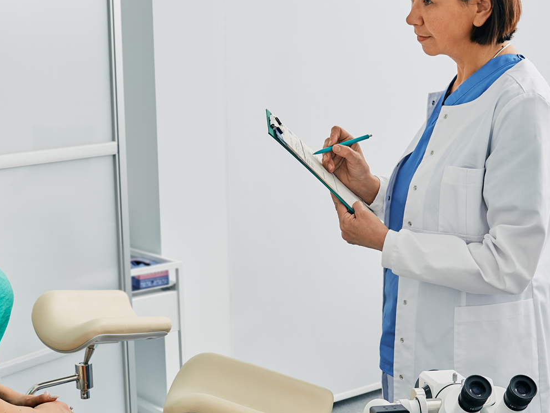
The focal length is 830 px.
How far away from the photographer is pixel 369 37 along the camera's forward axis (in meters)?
3.21

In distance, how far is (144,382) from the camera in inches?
118

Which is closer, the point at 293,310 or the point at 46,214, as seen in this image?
the point at 46,214

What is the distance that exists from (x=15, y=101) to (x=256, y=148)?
94cm

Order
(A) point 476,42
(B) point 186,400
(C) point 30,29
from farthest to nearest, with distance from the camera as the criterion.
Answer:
(C) point 30,29 > (A) point 476,42 > (B) point 186,400

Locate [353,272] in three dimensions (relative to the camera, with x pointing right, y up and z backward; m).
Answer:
(0.31, -0.26, -3.30)

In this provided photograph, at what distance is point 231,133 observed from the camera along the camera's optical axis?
2936 mm

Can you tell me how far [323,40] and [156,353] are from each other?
1285 millimetres

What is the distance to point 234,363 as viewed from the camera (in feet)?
5.39

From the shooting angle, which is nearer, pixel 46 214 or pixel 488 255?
pixel 488 255

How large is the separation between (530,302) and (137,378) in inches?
74.1

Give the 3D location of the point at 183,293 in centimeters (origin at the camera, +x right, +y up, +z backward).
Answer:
(-32, -31, -294)

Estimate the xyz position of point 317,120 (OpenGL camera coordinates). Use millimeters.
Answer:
(159, 318, -3106)

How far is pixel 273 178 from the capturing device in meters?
3.03

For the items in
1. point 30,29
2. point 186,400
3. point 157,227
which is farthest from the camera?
point 157,227

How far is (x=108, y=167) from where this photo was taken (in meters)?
2.60

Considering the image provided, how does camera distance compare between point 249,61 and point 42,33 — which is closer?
point 42,33

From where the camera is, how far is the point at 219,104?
294 cm

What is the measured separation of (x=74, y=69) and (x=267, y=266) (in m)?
1.03

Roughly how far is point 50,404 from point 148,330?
24cm

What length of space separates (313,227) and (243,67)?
66 cm

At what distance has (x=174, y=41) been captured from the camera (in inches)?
112

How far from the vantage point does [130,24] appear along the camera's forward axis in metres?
2.94
